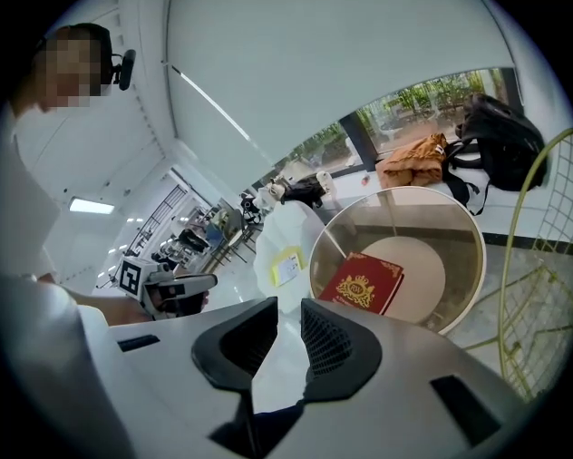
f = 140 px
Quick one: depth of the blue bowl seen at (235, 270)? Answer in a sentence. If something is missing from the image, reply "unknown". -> unknown
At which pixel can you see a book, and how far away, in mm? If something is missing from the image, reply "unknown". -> (364, 283), 307 millimetres
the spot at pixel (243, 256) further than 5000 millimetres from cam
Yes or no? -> No
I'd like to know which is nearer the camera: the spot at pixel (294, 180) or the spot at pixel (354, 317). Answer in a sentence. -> That's the spot at pixel (354, 317).
